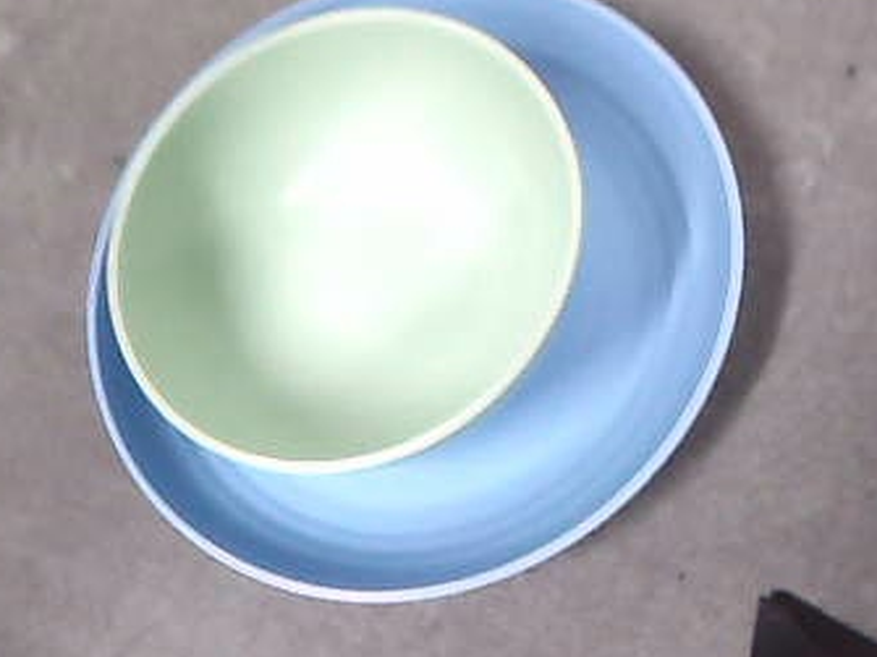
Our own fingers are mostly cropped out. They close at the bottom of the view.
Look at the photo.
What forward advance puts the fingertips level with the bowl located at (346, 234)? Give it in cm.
25.3 centimeters.
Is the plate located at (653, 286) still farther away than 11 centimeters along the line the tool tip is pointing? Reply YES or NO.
YES.
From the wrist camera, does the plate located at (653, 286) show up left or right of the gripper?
Right.
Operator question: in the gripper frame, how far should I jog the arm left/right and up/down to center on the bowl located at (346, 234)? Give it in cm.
Right 0.8 centimeters, then down 2.8 centimeters.
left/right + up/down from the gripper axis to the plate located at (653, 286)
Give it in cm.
Right 9.8 centimeters, then down 3.6 centimeters.
